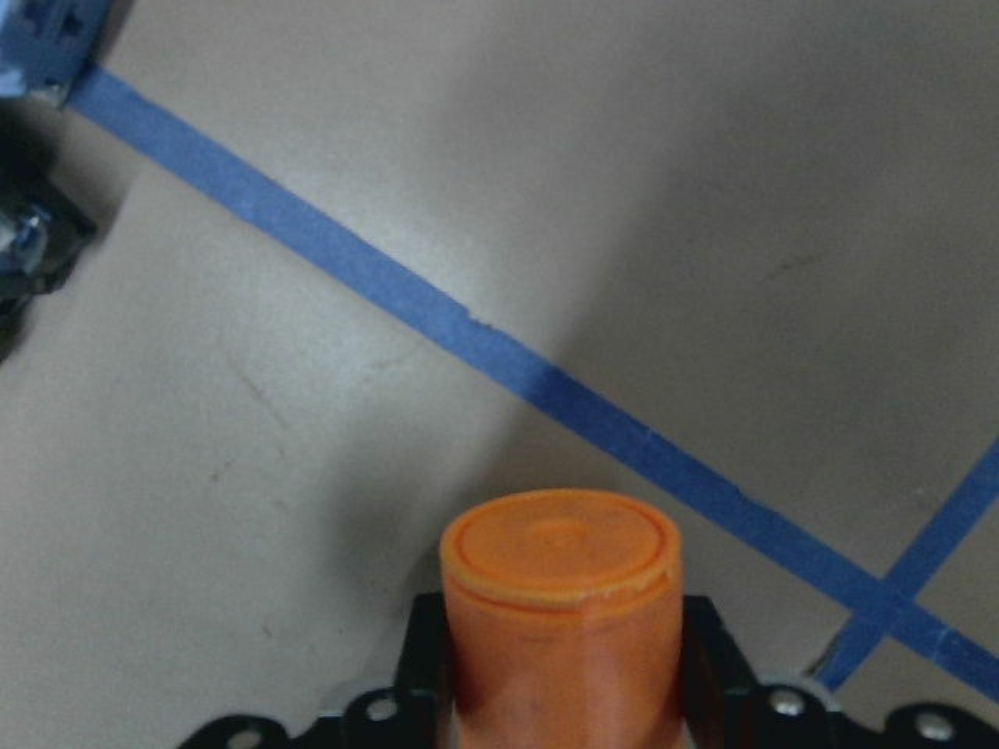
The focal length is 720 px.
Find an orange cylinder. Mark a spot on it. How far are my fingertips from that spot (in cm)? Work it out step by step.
Where the fingertips would meet: at (559, 636), depth ≈ 16.0 cm
Orange cylinder: at (564, 589), depth ≈ 12.4 cm
Forward = object depth − fingertip depth = 12.4 − 16.0 = -3.6 cm
Right of the fingertips ≈ -0.2 cm
Down from the fingertips ≈ -2.1 cm
Straight-line distance = √(forward² + right² + down²) = √((-3.6)² + (-0.2)² + (-2.1)²) = 4.2 cm
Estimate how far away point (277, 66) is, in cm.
14.0
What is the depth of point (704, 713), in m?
0.13
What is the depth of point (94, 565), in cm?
16.2
